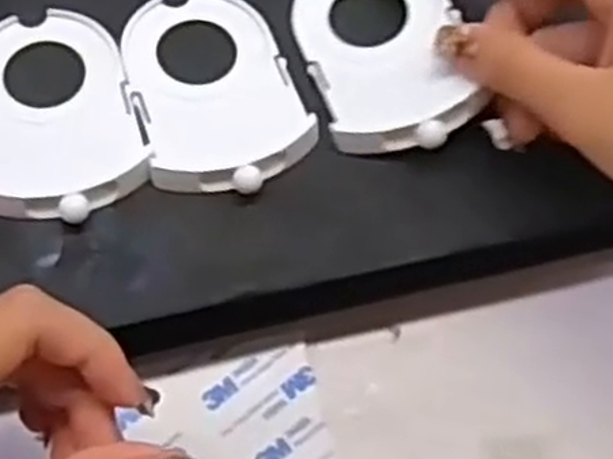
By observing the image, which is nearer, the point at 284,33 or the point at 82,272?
the point at 82,272

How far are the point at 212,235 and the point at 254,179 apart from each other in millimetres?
23

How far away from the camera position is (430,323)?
1.231 feet

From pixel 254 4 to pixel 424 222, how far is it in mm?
102

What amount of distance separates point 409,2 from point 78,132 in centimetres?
12.9

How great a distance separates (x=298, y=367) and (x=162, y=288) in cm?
6.2

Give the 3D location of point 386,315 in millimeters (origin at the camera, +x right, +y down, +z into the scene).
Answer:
(29, 31, 375)

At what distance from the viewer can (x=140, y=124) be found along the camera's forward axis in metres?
0.342

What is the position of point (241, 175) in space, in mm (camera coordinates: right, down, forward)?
(-22, -18, 338)

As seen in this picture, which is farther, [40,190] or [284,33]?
[284,33]

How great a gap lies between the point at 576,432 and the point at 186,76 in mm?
183

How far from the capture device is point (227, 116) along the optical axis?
0.348 meters

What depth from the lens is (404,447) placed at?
35.8cm

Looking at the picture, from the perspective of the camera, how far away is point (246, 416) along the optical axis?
35.5cm

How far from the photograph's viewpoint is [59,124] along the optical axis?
0.339 m

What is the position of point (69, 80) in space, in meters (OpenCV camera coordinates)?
(-0.083, -0.052, 0.348)

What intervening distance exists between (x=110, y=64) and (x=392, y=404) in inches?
6.12

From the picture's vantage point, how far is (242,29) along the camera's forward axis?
36.5 cm

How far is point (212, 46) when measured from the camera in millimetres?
362

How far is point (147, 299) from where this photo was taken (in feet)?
1.075
